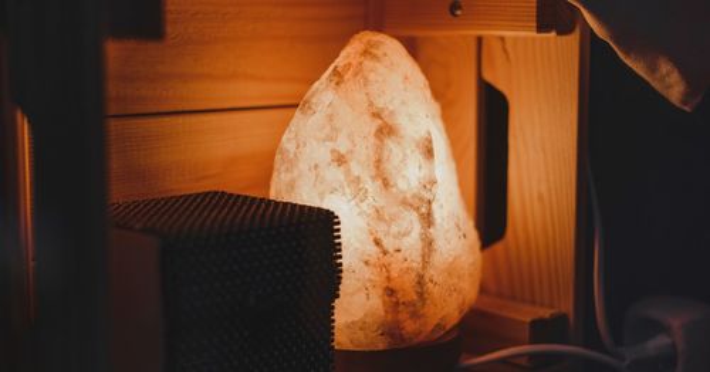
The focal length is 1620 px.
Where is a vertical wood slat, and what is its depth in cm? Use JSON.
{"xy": [537, 168], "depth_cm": 107.6}
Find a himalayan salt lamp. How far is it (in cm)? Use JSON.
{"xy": [382, 196], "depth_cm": 95.5}
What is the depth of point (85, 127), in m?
0.771
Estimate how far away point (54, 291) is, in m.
0.784
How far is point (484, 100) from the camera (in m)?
1.107
